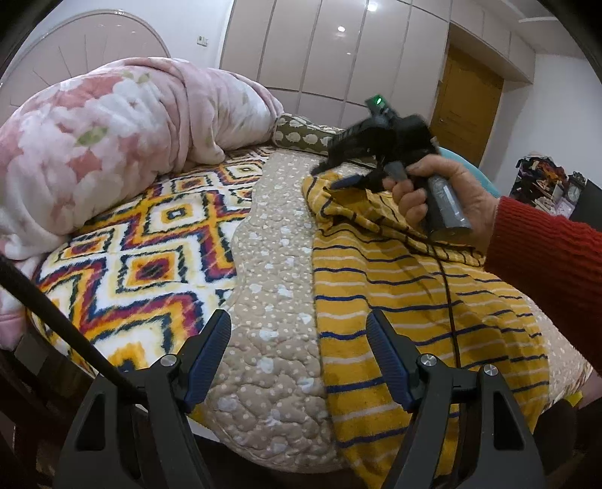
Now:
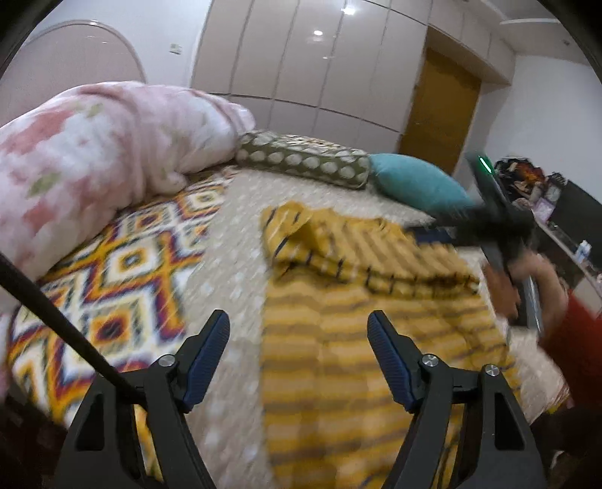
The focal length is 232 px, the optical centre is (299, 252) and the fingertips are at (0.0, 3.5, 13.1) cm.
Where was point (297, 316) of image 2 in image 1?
[345, 262]
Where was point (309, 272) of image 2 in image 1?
[352, 229]
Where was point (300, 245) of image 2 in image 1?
[343, 206]
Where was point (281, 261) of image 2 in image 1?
[329, 215]
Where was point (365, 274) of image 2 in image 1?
[403, 234]
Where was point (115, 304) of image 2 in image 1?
[158, 249]
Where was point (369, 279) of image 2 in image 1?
[407, 239]
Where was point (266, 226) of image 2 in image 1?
[309, 191]
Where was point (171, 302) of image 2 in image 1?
[219, 248]
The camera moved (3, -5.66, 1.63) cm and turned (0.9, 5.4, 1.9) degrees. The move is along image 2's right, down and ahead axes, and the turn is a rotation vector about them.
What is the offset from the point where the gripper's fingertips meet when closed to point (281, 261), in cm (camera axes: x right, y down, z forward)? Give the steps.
Same point in image 1: (329, 215)
Lens distortion: small
Corrected for the turn = (329, 215) rotated by (-0.9, -5.4, -1.9) degrees = (306, 218)
Shift in y = 218 − 261 = -43 px
Pixels from centre = 218 − 252 = -34 px
Depth = (focal length × move down − pixels from centre × move ahead) ÷ shift = (232 × (-5.66) − (-34) × 1.63) ÷ (-43) = (-1313.12 − (-55.42)) ÷ (-43) = -1257.7 ÷ (-43) = 29.2 cm
Right of the camera = (x − centre x) × depth ÷ focal length = (281 − 299) × 29.2 ÷ 232 = -2.3 cm
Down from the camera = (y − centre y) × depth ÷ focal length = (261 − 252) × 29.2 ÷ 232 = 1.1 cm
Offset = (right, down, depth) − fingertips = (-2.3, 1.1, 29.2) − (0.0, 3.5, 13.1) = (-2.3, -2.4, 16.1) cm
If I closed now, would that point be between the fingertips? no
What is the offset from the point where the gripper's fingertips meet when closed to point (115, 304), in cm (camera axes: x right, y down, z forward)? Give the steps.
Same point in image 1: (158, 249)
Lens distortion: too large to triangulate
Depth by eye ≈ 20.8 cm
Right of the camera ≈ -22.0 cm
Down from the camera ≈ 6.2 cm
Offset = (right, down, depth) − fingertips = (-22.0, 6.2, 20.8) − (0.0, 3.5, 13.1) = (-22.0, 2.7, 7.7) cm
If I closed now, would that point be between the fingertips? no
